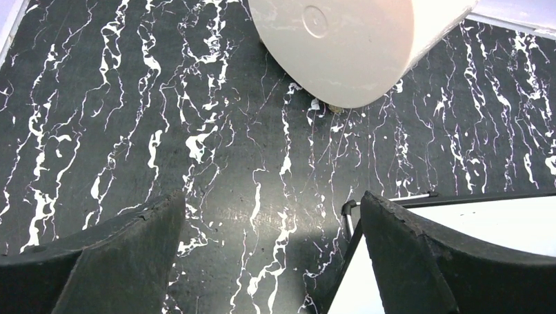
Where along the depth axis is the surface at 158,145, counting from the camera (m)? approximately 0.39 meters
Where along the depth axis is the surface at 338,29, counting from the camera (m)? approximately 0.32 meters
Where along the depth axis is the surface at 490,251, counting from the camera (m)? approximately 0.07 meters
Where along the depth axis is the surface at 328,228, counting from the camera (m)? approximately 0.40 meters
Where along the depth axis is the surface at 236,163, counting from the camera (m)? approximately 0.41 meters
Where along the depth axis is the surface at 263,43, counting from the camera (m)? approximately 0.47 meters
